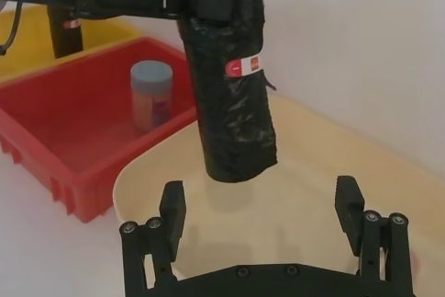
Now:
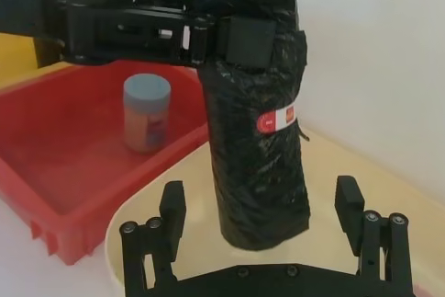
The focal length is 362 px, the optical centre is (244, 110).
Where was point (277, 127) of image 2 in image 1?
[243, 73]
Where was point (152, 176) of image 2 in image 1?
[154, 142]
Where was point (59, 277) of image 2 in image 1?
[76, 231]
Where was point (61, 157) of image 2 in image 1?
[77, 136]
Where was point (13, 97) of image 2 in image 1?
[35, 82]
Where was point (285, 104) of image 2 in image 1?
[249, 54]
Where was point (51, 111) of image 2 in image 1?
[68, 97]
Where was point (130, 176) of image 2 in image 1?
[135, 143]
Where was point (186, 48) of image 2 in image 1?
[165, 6]
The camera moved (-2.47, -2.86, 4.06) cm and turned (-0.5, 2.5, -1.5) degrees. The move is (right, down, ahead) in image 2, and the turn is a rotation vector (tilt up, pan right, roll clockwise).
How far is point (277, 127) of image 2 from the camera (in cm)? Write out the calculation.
In image 1: (243, 73)
Lens distortion: small
With the camera's turn undone = (243, 73) rotated by (0.5, -2.5, 1.5) degrees = (228, 70)
Shift in y = 70 - 127 = -57 px
Pixels from centre = 70 - 110 = -40 px
Depth = (focal length · move down - pixels from centre · move ahead) / shift = (362 · (-2.86) - (-40) · 4.06) / (-57) = (-1035.32 - (-162.4)) / (-57) = -872.92 / (-57) = 15.3 cm
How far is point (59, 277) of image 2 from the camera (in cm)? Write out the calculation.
In image 1: (76, 231)
Lens distortion: small
With the camera's turn undone = (76, 231) rotated by (0.5, -2.5, 1.5) degrees = (54, 225)
Shift in y = 225 - 277 = -52 px
Pixels from centre = 225 - 110 = 115 px
Depth = (focal length · move down - pixels from centre · move ahead) / shift = (362 · (-2.86) - 115 · 4.06) / (-52) = (-1035.32 - 466.9) / (-52) = -1502.22 / (-52) = 28.9 cm
